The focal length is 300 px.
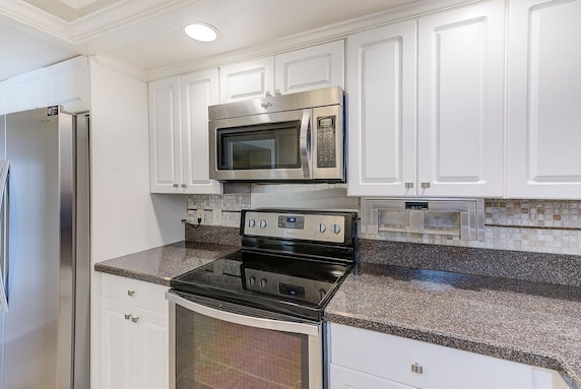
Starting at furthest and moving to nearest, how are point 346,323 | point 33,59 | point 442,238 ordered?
point 33,59, point 442,238, point 346,323

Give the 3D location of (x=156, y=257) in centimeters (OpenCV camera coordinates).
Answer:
(-82, 39, 184)

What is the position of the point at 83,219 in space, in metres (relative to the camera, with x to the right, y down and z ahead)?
(-1.16, 0.14, 1.68)

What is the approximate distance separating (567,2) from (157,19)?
5.43 ft

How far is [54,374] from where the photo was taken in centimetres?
161

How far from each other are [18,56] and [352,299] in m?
2.29

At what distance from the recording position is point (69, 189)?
5.26 feet

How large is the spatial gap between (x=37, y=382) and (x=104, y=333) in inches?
17.3

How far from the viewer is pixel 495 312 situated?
104 centimetres

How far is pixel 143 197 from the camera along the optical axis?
6.57ft

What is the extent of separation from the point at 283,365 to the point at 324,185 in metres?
0.99

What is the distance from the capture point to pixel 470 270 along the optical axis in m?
1.44

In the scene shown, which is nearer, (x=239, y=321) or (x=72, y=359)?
(x=239, y=321)

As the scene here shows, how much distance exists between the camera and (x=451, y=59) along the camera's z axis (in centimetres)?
123

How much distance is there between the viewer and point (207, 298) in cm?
132

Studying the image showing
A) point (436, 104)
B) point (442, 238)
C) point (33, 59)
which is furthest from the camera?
point (33, 59)

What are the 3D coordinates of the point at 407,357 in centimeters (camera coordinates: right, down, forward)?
(39, 54, 98)

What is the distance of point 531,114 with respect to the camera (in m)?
1.11

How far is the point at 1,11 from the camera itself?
1.34m

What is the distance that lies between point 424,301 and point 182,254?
144 centimetres

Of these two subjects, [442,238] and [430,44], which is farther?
[442,238]

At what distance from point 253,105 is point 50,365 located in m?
1.79

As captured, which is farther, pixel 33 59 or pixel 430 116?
pixel 33 59
